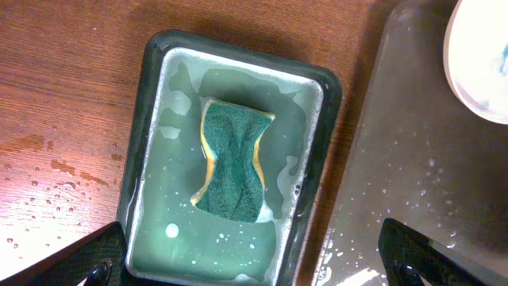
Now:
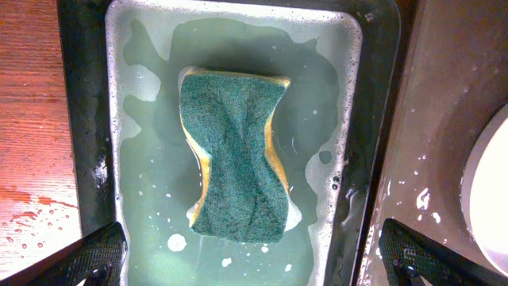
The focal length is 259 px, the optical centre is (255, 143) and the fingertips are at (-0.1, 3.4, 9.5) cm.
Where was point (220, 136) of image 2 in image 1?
[226, 144]
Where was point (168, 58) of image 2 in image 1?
[198, 89]
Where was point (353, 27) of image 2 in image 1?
[318, 89]
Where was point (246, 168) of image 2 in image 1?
[239, 168]
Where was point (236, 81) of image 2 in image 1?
[242, 111]
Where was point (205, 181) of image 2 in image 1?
[210, 174]
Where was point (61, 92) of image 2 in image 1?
[118, 100]
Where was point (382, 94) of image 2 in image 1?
[329, 132]
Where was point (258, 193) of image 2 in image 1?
[244, 187]
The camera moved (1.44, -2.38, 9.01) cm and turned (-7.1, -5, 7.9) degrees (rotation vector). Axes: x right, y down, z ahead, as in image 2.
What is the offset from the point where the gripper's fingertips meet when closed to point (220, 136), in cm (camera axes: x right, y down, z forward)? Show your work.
In image 1: (226, 144)
Lens distortion: small
Corrected for the turn = (226, 144) rotated by (7.1, 5, -7.9) degrees = (247, 114)
Disparity in x = 247 - 220 = 27 px
Pixels from centre = 247 - 255 = -8 px
Depth = (focal length * move right - pixels from centre * move ahead) / disparity = (259 * 1.44 - (-8) * 9.01) / 27 = (372.96 - (-72.08)) / 27 = 445.04 / 27 = 16.5 cm
Right of the camera = (x - centre x) * depth / focal length = (220 - 255) * 16.5 / 259 = -2.2 cm
Down from the camera = (y - centre y) * depth / focal length = (136 - 143) * 16.5 / 259 = -0.4 cm
From the fingertips = (right, down, depth) - fingertips = (-2.2, -0.4, 16.5) - (-0.1, 3.4, 9.5) = (-2.1, -3.8, 7.0) cm
Between the fingers? no
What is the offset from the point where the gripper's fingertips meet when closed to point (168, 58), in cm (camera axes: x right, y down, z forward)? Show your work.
In image 1: (198, 89)
Lens distortion: small
Corrected for the turn = (198, 89) rotated by (7.1, 5, -7.9) degrees = (211, 63)
Disparity in x = 211 - 168 = 43 px
Pixels from centre = 211 - 255 = -44 px
Depth = (focal length * move right - pixels from centre * move ahead) / disparity = (259 * 1.44 - (-44) * 9.01) / 43 = (372.96 - (-396.44)) / 43 = 769.4 / 43 = 17.9 cm
Right of the camera = (x - centre x) * depth / focal length = (168 - 255) * 17.9 / 259 = -6.0 cm
Down from the camera = (y - centre y) * depth / focal length = (58 - 143) * 17.9 / 259 = -5.9 cm
From the fingertips = (right, down, depth) - fingertips = (-6.0, -5.9, 17.9) - (-0.1, 3.4, 9.5) = (-5.9, -9.3, 8.4) cm
Between the fingers? no
